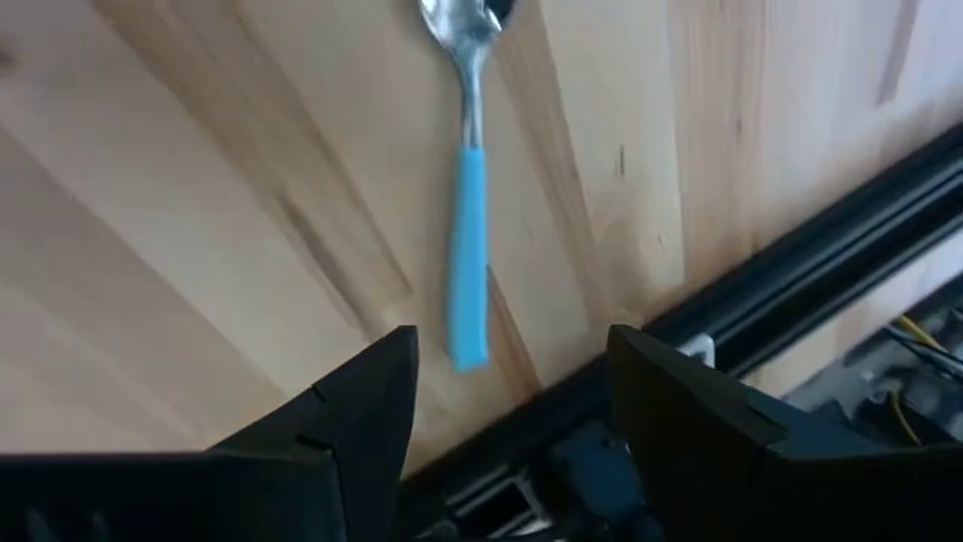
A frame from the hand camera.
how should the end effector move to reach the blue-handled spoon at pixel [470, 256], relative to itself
14 mm left / 2 mm up / 62 mm forward
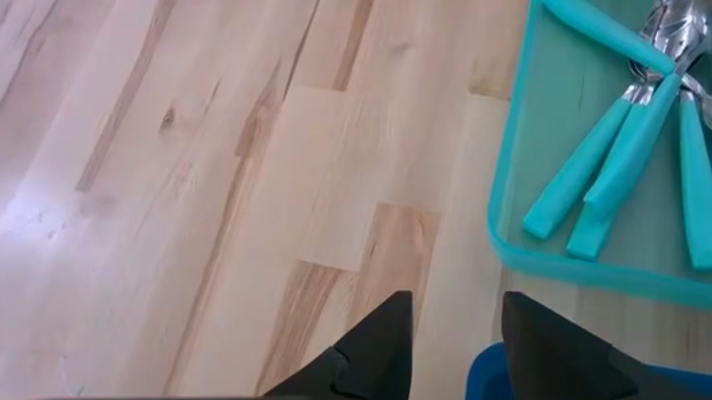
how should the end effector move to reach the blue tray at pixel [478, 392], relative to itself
23 mm right / 112 mm down / 103 mm forward
